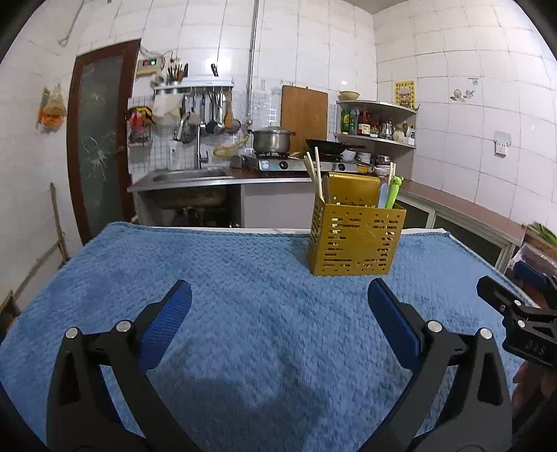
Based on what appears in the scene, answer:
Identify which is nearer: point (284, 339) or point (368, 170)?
point (284, 339)

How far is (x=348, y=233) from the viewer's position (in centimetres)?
33.0

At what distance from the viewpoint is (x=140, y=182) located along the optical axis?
3.312 feet

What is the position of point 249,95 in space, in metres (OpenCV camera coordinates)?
(-0.222, -0.967, 1.436)

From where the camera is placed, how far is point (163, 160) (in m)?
1.404

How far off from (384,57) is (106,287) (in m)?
2.634

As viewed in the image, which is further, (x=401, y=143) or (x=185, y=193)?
(x=401, y=143)

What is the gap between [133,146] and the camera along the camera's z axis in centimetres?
119.6

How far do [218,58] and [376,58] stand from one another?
65.52 inches

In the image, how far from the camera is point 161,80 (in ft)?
3.623

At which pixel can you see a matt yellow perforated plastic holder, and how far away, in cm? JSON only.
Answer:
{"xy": [355, 240], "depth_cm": 33.5}

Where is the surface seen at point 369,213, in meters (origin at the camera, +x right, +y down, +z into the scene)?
(0.145, -0.012, 0.318)

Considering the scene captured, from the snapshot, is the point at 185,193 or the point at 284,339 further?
the point at 185,193

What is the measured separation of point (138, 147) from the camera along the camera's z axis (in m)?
1.295

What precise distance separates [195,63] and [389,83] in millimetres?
1798

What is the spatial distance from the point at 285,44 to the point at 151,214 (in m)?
1.694

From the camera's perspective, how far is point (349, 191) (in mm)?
380

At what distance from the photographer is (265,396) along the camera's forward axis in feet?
0.512
